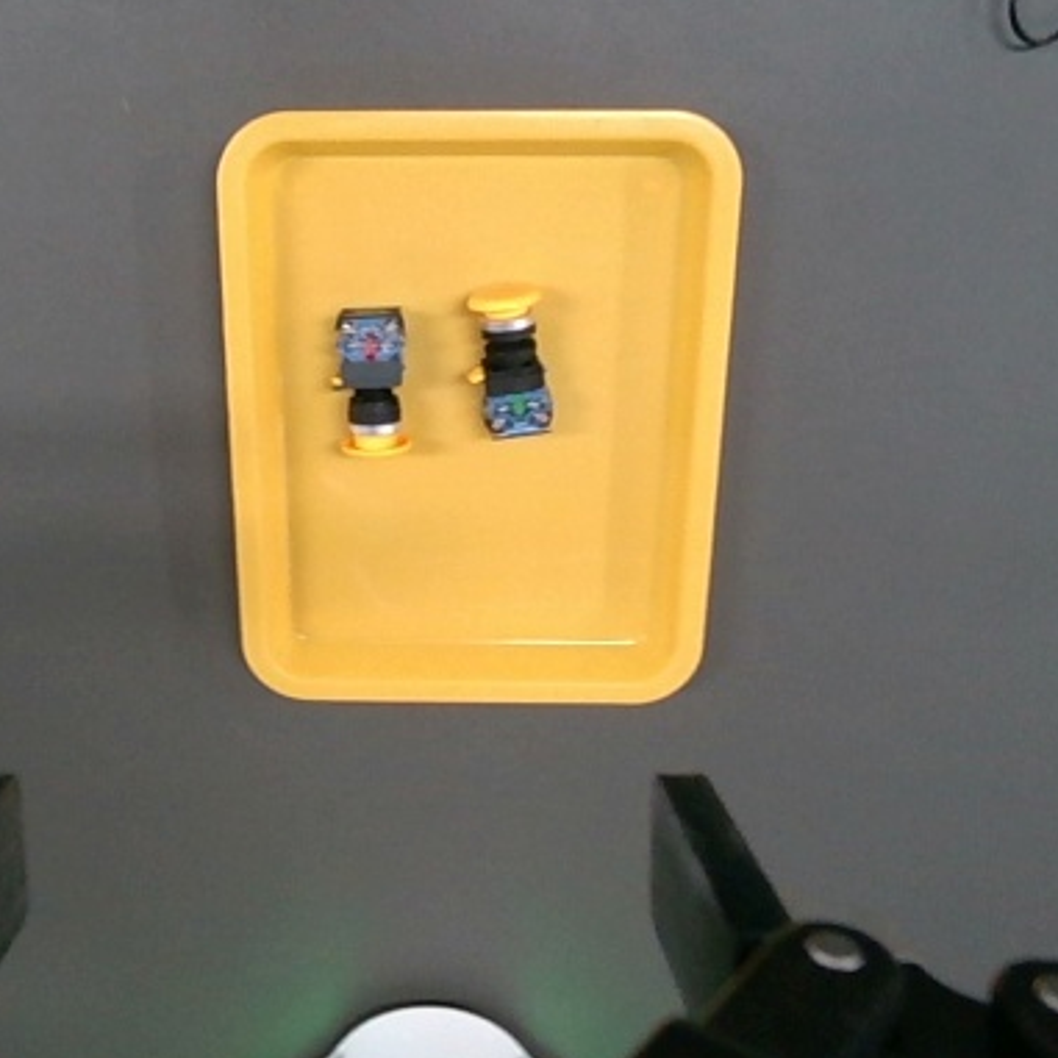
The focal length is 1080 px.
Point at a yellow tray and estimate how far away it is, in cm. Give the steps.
Location: (476, 567)
Endpoints: (480, 112), (480, 698)
Size in pixels = 698 - 112 = 586 px
Physical size ~ 33.2 cm
Depth = focal length * physical size / size in pixels = 1080 * 33.2 / 586 = 61.2 cm
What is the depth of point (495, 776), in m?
0.678
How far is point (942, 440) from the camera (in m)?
0.604
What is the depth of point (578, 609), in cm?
64.3
